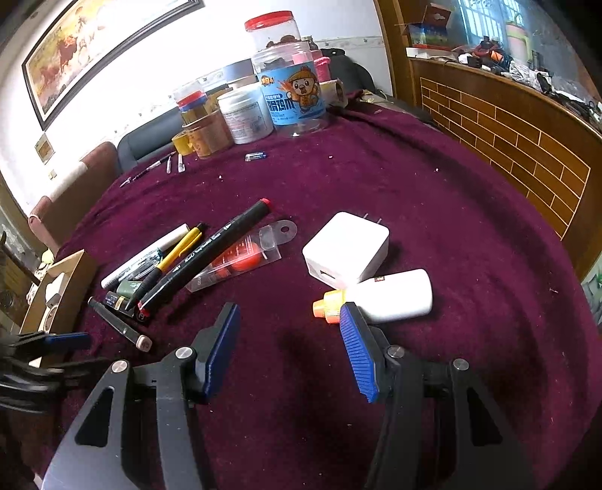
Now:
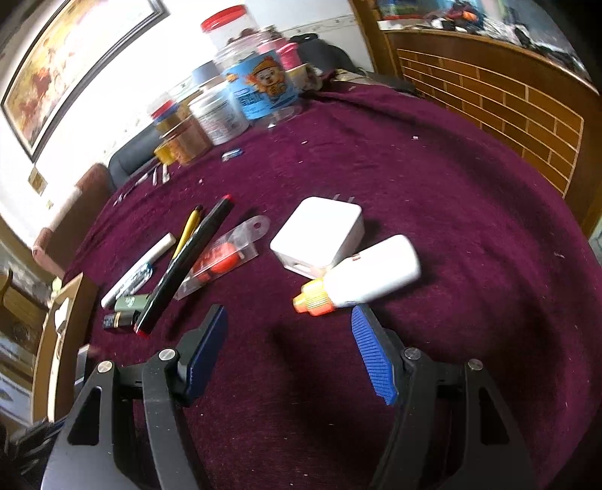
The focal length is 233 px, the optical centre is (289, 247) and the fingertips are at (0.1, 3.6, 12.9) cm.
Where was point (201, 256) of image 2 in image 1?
[225, 251]
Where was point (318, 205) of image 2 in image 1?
[349, 221]
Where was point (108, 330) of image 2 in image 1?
[105, 311]
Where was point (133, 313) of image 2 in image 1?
[136, 298]
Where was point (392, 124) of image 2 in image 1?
[415, 154]
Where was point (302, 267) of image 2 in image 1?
[328, 276]
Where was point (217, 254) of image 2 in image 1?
[240, 251]
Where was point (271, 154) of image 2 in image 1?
[296, 163]
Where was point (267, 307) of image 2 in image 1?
[286, 309]
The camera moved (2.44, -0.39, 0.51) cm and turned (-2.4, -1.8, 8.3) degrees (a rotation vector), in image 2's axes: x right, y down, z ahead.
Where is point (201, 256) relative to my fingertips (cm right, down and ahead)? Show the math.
Same point in image 1: (225, 251)
Lens distortion: small
Without the rotation = (225, 251) rotated by (2.4, 1.8, -8.3) degrees = (233, 250)
Disparity in x = 233 - 201 = 32 px
Pixels from centre = 233 - 289 = -56 px
Depth = (focal length * move right - pixels from centre * move ahead) / disparity = (233 * 2.44 - (-56) * 0.51) / 32 = (568.52 - (-28.56)) / 32 = 597.08 / 32 = 18.7 cm
Right of the camera ~ -7.4 cm
Down from the camera ~ 0.8 cm
Offset = (right, down, depth) - fingertips = (-7.4, 0.8, 18.7) - (0.1, 3.6, 12.9) = (-7.5, -2.8, 5.8) cm
Between the fingers? no
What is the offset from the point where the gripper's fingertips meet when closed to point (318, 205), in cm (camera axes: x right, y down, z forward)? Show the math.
Same point in image 1: (349, 221)
Lens distortion: small
Without the rotation = (349, 221) rotated by (2.4, 1.8, -8.3) degrees = (352, 202)
Disparity in x = 352 - 318 = 34 px
Pixels from centre = 352 - 289 = 63 px
Depth = (focal length * move right - pixels from centre * move ahead) / disparity = (233 * 2.44 - 63 * 0.51) / 34 = (568.52 - 32.13) / 34 = 536.39 / 34 = 15.8 cm
Right of the camera = (x - centre x) * depth / focal length = (318 - 289) * 15.8 / 233 = 2.0 cm
Down from the camera = (y - centre y) * depth / focal length = (205 - 247) * 15.8 / 233 = -2.8 cm
Offset = (right, down, depth) - fingertips = (2.0, -2.8, 15.8) - (0.1, 3.6, 12.9) = (1.9, -6.4, 2.9) cm
Between the fingers? no
